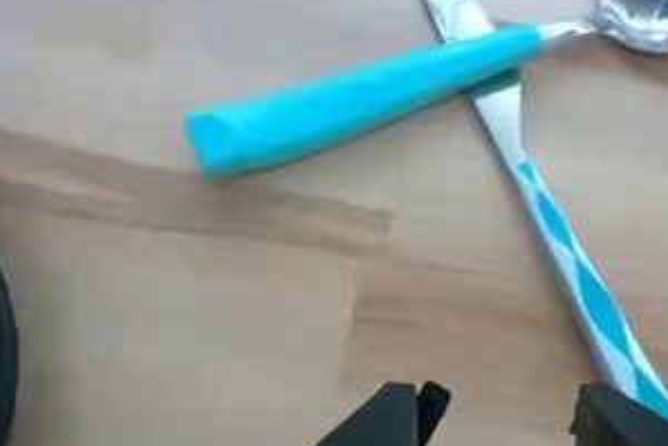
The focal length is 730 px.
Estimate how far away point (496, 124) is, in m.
0.225
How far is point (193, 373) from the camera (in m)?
0.198
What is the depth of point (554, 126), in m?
0.229
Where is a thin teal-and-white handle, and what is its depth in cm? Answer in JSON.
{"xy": [577, 285], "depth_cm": 21.0}
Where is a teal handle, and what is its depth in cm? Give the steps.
Position in the image: (254, 133)
Edges: (195, 150), (536, 55)
Size in pixels = sqrt((536 - 195)^2 + (150 - 55)^2) = 354 px
True size: about 10.8 cm
Depth = focal length * true size / size in pixels = 730 * 10.8 / 354 = 22.3 cm
